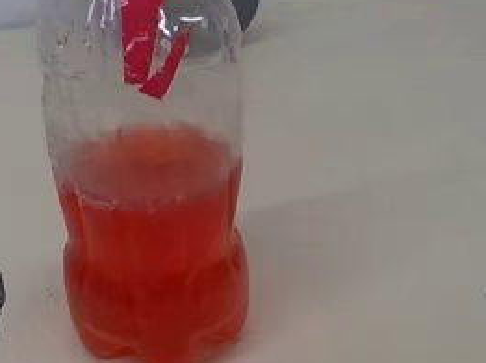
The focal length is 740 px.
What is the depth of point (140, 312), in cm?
22.6
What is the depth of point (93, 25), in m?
0.187
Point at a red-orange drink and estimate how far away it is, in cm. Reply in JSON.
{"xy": [149, 193], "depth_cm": 20.6}
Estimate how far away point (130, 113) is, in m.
0.194
